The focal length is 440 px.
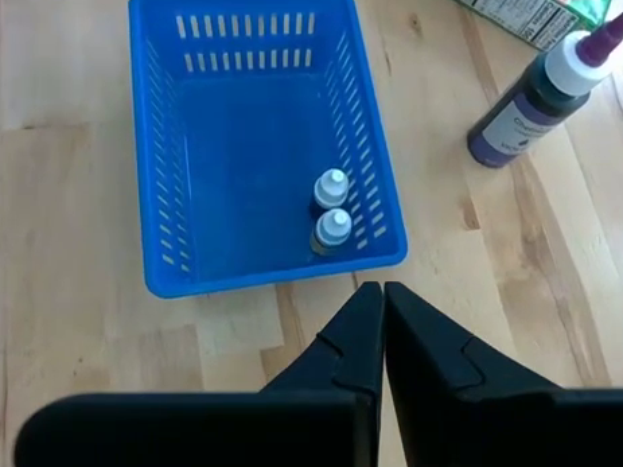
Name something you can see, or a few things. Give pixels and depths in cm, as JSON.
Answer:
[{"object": "purple bottle", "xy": [548, 90], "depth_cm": 20.6}]

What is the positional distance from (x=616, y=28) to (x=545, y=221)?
0.424 ft

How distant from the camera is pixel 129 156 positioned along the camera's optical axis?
25.6 centimetres

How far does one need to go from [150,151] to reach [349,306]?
0.480ft

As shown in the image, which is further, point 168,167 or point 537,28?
point 537,28

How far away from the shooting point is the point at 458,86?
293 mm

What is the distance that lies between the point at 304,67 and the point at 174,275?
15.3 cm

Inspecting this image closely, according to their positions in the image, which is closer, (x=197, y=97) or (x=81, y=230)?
(x=81, y=230)

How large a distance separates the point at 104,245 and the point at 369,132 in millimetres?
151

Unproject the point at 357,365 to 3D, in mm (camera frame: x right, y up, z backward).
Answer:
(7, -19, -64)

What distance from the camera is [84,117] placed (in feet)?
0.849

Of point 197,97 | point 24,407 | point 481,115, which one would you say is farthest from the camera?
point 481,115

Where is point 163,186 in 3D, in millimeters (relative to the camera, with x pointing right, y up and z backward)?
(-69, 22, -214)

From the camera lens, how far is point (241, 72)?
0.271 m

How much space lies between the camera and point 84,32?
0.273 m

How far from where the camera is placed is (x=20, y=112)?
0.840 ft

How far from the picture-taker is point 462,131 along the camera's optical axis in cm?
28.4

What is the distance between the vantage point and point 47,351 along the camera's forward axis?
0.225 metres
